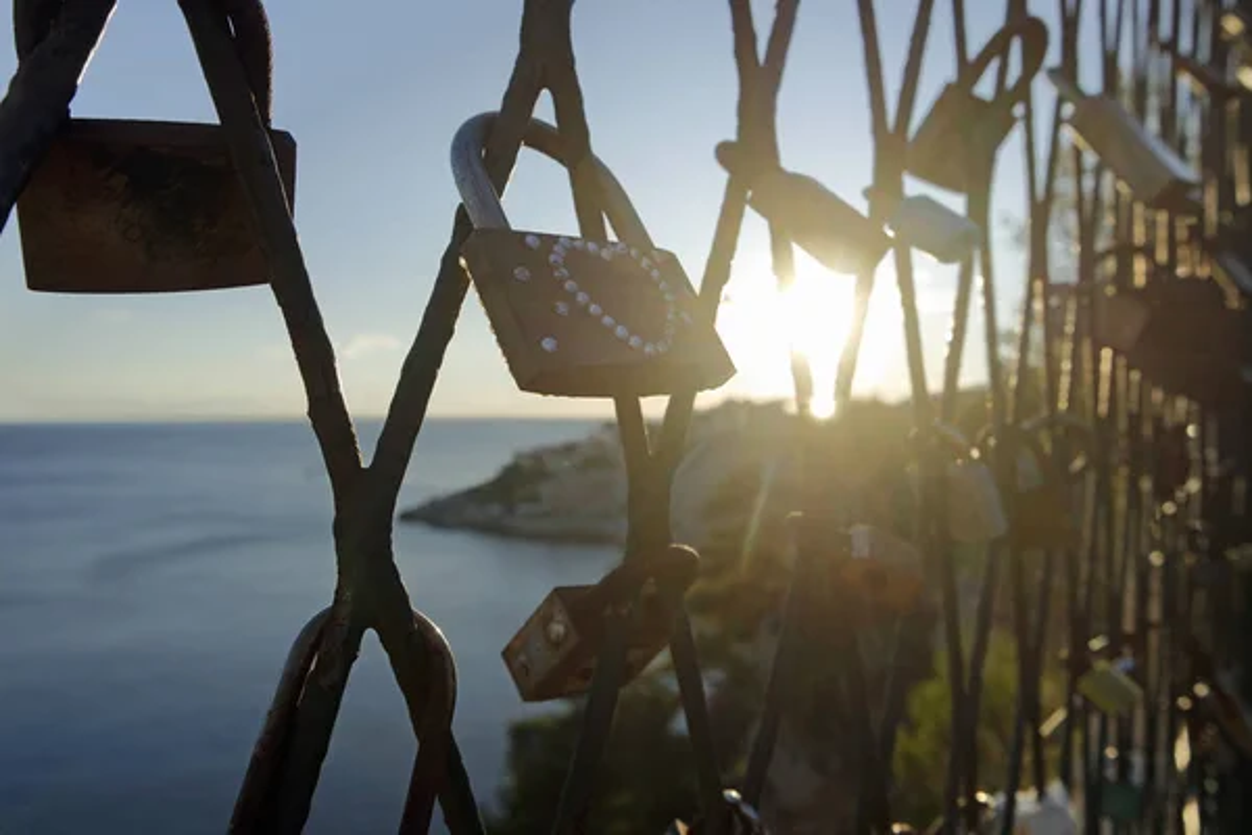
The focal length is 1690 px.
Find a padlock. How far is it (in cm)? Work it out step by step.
Location: (583, 293)
Edges: (453, 172), (704, 389)
Apparent span = √((704 - 453)² + (389 - 172)²) = 332 px
Physical span ≈ 5.4 cm
Depth = focal length · physical span / apparent span = 1690 · 5.4 / 332 = 27.5 cm
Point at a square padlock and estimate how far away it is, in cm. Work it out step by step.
Location: (142, 209)
Edges: (17, 218), (293, 201)
Apparent span = √((293 - 17)² + (218 - 201)²) = 277 px
Physical span ≈ 4.4 cm
Depth = focal length · physical span / apparent span = 1690 · 4.4 / 277 = 26.8 cm
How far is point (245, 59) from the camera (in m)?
0.268
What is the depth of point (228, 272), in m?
0.279
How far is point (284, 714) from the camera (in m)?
0.265
